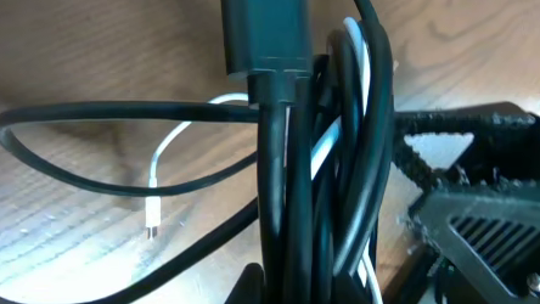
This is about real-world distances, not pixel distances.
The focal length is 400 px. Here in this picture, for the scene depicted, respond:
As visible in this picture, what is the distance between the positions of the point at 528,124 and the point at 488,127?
2.2 cm

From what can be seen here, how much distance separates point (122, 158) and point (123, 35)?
6.7 cm

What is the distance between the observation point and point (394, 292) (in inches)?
14.97

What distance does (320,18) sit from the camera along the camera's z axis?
0.312 meters

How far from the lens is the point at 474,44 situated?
0.485 metres

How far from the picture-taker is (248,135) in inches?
10.74

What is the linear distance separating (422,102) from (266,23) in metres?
0.378

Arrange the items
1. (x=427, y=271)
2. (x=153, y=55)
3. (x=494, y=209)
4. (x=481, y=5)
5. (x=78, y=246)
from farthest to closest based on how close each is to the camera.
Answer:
(x=481, y=5) > (x=427, y=271) > (x=153, y=55) > (x=78, y=246) > (x=494, y=209)

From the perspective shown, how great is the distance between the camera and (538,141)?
0.173 metres

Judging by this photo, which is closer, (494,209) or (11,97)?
(494,209)

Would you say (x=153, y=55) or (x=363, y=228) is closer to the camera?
(x=363, y=228)

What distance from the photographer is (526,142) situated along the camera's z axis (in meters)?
0.178

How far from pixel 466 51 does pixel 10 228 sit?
0.487 meters

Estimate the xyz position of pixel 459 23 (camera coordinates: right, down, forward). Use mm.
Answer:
(227, -154, 456)

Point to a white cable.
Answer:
[153, 212]

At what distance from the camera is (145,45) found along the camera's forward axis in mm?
226

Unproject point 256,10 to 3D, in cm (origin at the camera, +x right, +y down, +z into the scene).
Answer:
(-0.2, -2.5, 6.8)

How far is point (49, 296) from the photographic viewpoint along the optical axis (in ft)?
0.660
